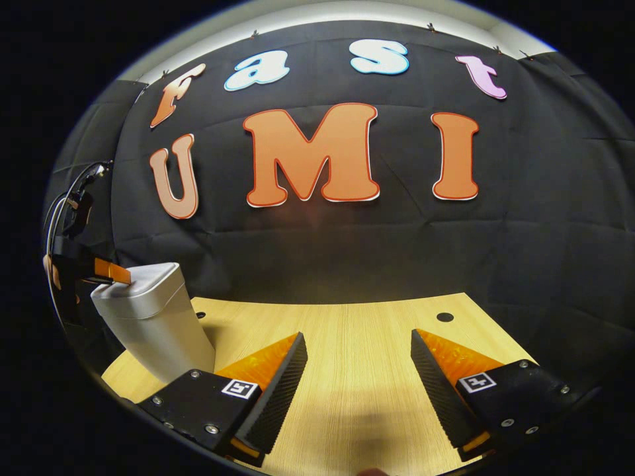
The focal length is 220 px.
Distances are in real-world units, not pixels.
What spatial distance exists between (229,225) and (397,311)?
0.615m

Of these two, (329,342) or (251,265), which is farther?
(251,265)

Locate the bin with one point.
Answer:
(150,317)

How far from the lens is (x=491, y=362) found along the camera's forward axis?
0.210 feet

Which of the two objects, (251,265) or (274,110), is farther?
(251,265)

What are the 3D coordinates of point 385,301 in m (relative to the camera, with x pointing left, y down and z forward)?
(-0.226, 0.248, 0.661)

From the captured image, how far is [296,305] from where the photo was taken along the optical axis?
27.53 inches

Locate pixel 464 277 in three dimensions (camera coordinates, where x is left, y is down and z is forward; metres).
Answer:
(-0.503, 0.158, 0.592)

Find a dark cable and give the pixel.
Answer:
(68,198)

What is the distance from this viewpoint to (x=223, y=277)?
704 millimetres

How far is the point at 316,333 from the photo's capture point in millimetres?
539

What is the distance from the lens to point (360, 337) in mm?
502

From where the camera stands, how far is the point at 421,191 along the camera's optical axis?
20.65 inches

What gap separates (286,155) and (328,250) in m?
0.331

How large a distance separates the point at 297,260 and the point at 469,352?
1.901 feet

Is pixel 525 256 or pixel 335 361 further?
pixel 525 256

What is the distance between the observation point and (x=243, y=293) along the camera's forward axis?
0.717m

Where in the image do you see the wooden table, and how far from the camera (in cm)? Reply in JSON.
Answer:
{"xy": [355, 344], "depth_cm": 47.3}

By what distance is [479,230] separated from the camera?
531 millimetres

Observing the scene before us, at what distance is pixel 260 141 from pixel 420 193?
1.594 ft
